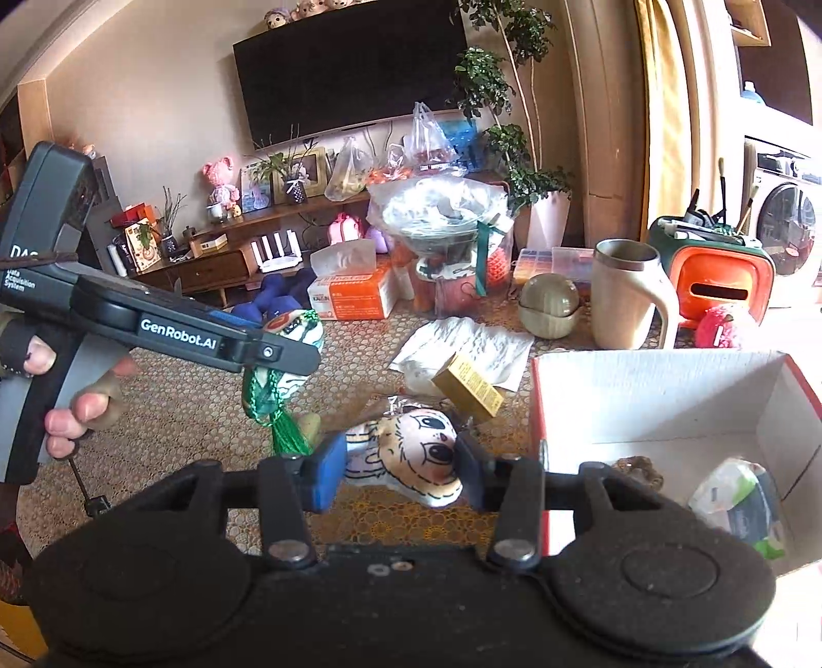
<question>Measure longest side of the yellow box located at (x=475, y=397). Give it in centimetres. Roughly is fine. Format: JSON</question>
<answer>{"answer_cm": 7}</answer>
<question>In this picture, how far from the camera is the yellow box located at (x=475, y=397)? Give it in centimetres. Roughly is fine. Format: JSON</question>
<answer>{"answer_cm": 38}</answer>
<question>Is the yellow box located at (x=475, y=397)'s width under 2 cm? Format: JSON</question>
<answer>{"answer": false}</answer>
<question>Estimate depth: the tissue box located at (x=338, y=298). Give it in centimetres. Roughly is fine. Format: JSON</question>
<answer>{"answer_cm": 62}</answer>
